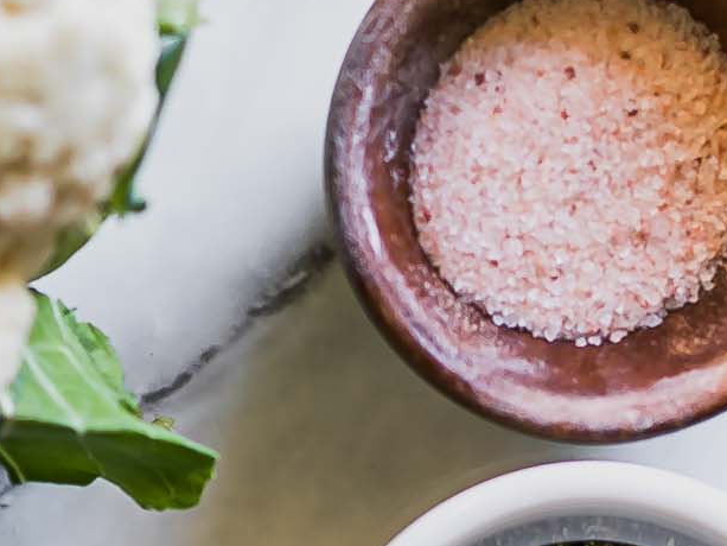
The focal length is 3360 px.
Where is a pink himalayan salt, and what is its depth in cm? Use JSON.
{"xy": [584, 163], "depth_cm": 38.1}
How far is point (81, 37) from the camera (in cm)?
31.3
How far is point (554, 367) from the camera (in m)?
0.378
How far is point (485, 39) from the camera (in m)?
0.381
